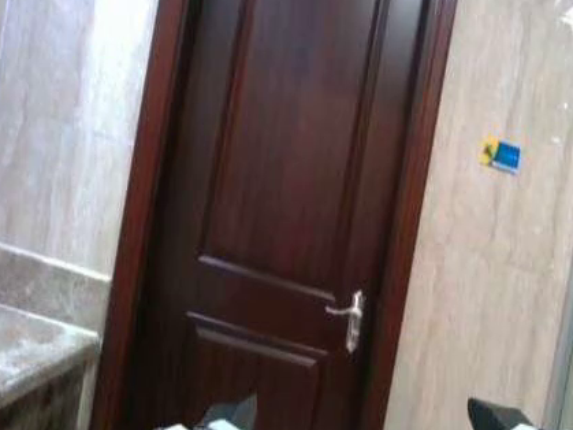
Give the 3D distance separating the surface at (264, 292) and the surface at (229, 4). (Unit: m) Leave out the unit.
0.64
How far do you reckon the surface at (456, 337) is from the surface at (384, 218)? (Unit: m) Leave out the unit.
0.34
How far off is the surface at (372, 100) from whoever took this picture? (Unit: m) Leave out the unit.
1.35
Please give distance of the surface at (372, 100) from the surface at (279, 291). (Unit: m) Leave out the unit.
0.51
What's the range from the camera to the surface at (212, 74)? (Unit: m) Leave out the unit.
1.36
